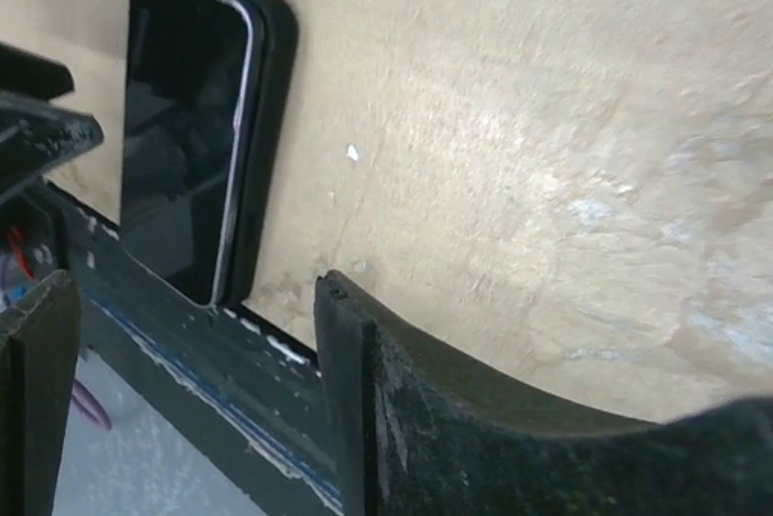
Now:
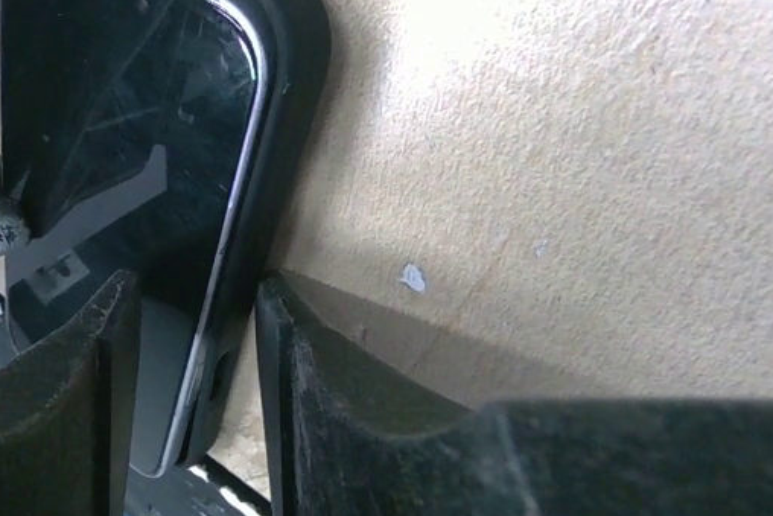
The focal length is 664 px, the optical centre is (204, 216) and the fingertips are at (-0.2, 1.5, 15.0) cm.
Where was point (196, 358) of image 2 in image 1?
[228, 222]
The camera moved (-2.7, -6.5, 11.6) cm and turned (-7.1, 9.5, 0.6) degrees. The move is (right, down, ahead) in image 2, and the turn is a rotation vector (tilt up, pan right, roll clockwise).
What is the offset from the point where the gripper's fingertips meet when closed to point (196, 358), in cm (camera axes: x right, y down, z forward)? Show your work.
In image 1: (228, 222)
Lens distortion: small
Without the rotation = (228, 222) rotated by (7.1, -9.5, -0.6) degrees = (117, 139)
Parallax in y = 139 - 358 = -219 px
Pixels from centre = 139 - 216 = -77 px
Depth = (focal length * move down - pixels from centre * move ahead) / parallax = (664 * (-6.5) - (-77) * 11.6) / (-219) = (-4316 - (-893.2)) / (-219) = -3422.8 / (-219) = 15.6 cm
Right of the camera = (x - centre x) * depth / focal length = (196 - 204) * 15.6 / 664 = -0.2 cm
Down from the camera = (y - centre y) * depth / focal length = (358 - 216) * 15.6 / 664 = 3.3 cm
From the fingertips = (right, down, depth) - fingertips = (-0.2, 3.3, 15.6) - (-0.2, 1.5, 15.0) = (0.0, 1.8, 0.6) cm
Between the fingers? maybe
